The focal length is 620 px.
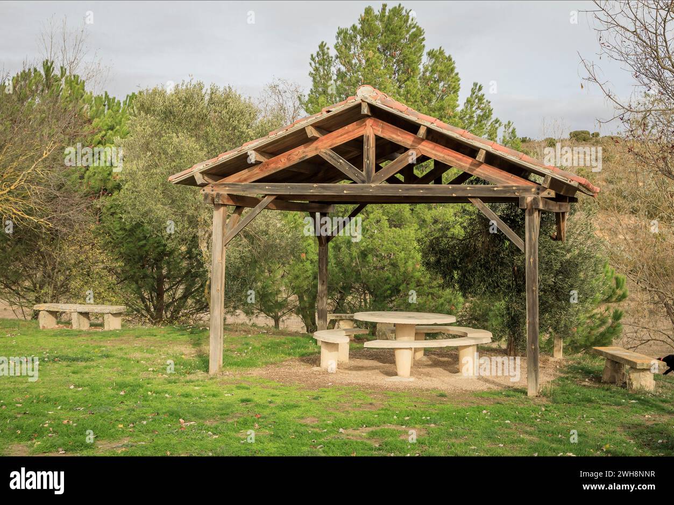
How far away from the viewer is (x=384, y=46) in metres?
19.4

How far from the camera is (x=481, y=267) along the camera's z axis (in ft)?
41.0

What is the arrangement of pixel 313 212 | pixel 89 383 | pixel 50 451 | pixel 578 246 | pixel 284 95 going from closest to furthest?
pixel 50 451 < pixel 89 383 < pixel 578 246 < pixel 313 212 < pixel 284 95

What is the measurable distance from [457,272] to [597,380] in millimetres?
3603

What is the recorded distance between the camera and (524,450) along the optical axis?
6.56 meters

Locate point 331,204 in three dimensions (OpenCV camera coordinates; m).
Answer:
(-0.12, -1.11, 14.26)

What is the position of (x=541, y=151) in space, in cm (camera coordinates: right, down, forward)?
(869, -430, 2632)

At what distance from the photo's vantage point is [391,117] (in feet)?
32.0

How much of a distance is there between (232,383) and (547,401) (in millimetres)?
4742

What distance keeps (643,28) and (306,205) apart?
7.83 metres

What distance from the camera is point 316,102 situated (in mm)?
18574

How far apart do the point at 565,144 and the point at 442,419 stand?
2691cm

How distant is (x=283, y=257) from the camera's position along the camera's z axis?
17.2m

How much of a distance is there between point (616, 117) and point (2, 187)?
13.6m

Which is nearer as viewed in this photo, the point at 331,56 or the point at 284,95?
the point at 331,56

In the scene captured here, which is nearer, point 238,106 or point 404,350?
point 404,350

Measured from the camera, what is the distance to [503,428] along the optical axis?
741 centimetres

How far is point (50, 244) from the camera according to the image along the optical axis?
18297 millimetres

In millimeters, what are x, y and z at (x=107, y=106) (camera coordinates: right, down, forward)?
(-8365, -5319, 22470)

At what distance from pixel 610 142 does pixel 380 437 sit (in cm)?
2398

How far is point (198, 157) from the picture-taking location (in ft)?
51.4

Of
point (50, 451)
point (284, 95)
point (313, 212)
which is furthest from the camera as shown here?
point (284, 95)

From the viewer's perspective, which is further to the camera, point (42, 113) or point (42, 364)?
point (42, 113)
